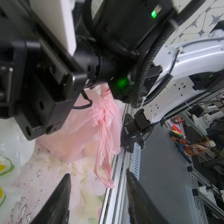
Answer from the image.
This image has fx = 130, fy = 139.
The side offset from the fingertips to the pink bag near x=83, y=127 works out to 3.4 cm left.
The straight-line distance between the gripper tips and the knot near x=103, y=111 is 18.8 cm.
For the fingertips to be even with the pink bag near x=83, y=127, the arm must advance 16.8 cm.
